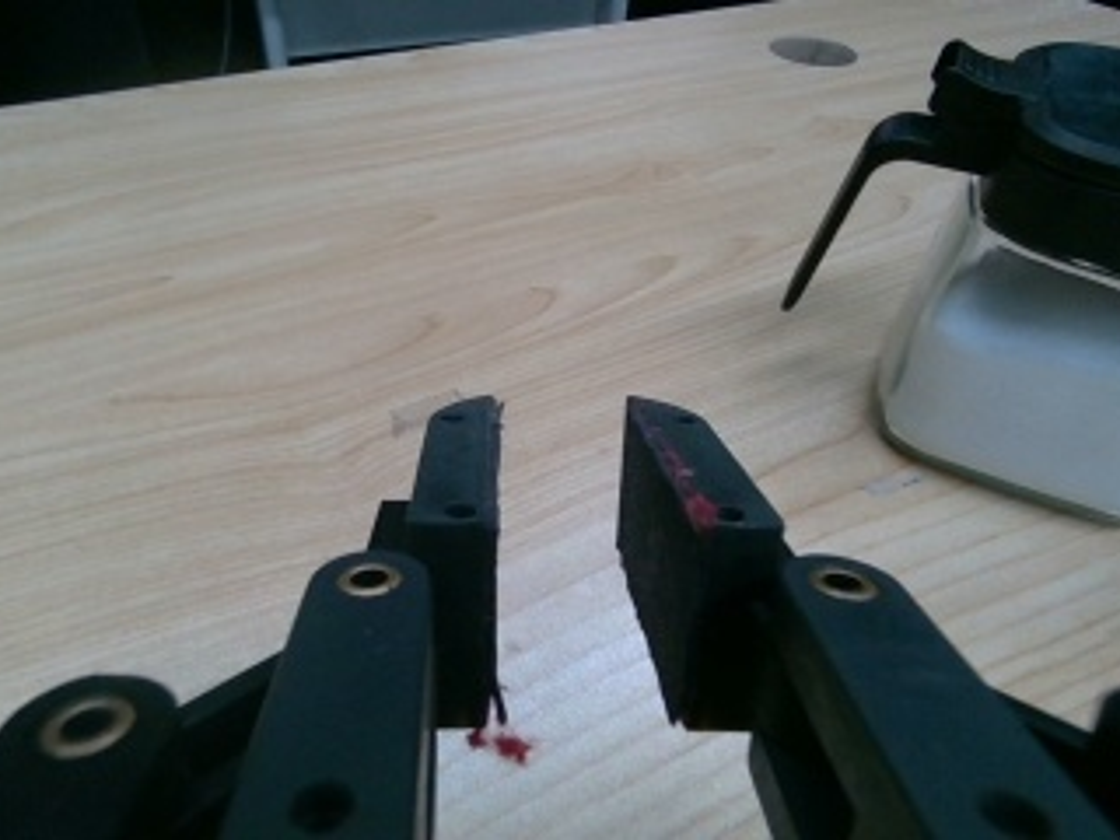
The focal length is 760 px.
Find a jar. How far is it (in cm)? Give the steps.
Position in the image: (1055, 351)
Endpoints: (1008, 64), (1008, 484)
Span in pixels = 484 - 64 = 420 px
Actual span ~ 10.0 cm
Distance from the camera = focal length * actual span / span in pixels = 760 * 10.0 / 420 = 18.1 cm
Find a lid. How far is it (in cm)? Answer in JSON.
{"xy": [1086, 127], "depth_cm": 15.5}
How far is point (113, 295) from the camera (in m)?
0.25
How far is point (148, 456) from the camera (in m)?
0.20
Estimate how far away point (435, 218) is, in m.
0.29
